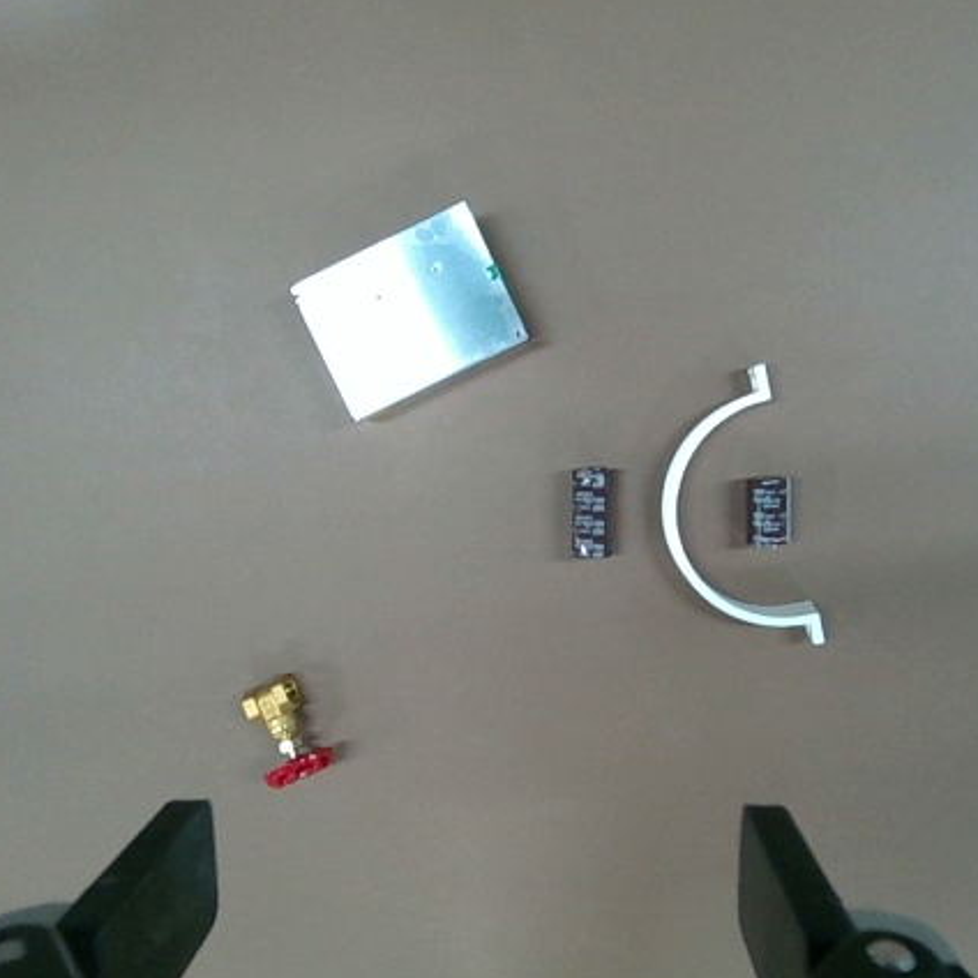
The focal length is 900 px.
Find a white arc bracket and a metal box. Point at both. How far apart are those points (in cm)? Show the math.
White arc bracket: at (799, 612), depth: about 63.2 cm
Metal box: at (416, 310), depth: about 59.5 cm
Offset across the image: about 33.6 cm
Depth offset = 63.2 - 59.5 = 3.7 cm
Straight-line distance = sqrt(offset across the image^2 + depth offset^2) = sqrt(33.6^2 + 3.7^2) = 33.8 cm
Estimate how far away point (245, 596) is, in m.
0.66
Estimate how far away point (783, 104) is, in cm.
60.9
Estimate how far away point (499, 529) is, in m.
0.65
